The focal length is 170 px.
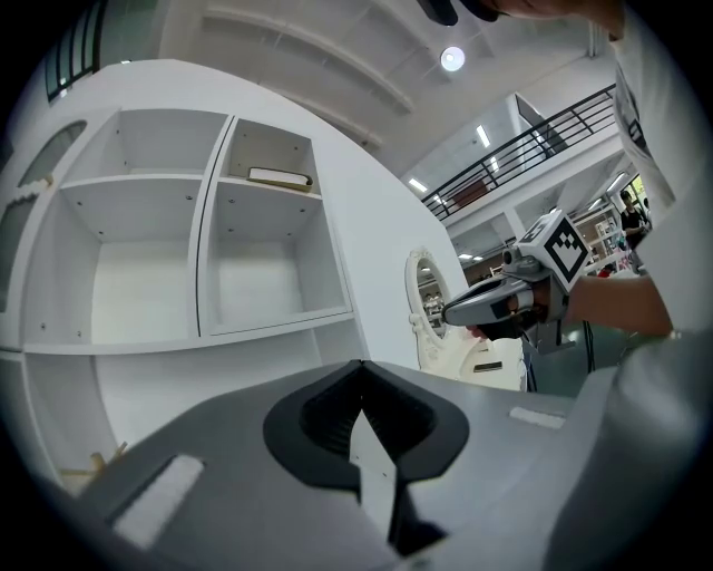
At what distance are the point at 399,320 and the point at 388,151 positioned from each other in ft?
12.578

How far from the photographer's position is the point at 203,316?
19.6 centimetres

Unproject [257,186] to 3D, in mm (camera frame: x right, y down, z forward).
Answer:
(-224, -213, 311)

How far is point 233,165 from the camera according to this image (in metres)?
0.456

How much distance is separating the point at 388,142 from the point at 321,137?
2.908m

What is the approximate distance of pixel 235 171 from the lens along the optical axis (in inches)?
18.95

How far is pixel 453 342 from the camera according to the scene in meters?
1.048

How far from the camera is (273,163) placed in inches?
20.44

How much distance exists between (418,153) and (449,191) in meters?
1.112

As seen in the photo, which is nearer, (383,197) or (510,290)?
(510,290)

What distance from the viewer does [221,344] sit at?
201 mm

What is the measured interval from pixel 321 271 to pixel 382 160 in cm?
404.8

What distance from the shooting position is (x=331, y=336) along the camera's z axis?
457 millimetres

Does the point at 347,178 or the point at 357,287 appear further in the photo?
the point at 347,178

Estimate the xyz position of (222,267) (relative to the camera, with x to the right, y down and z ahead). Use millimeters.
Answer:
(-402, -45, 414)

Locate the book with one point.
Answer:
(279,176)

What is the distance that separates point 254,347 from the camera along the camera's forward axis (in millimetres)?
426

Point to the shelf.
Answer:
[146,186]

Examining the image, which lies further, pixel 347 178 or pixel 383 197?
pixel 383 197
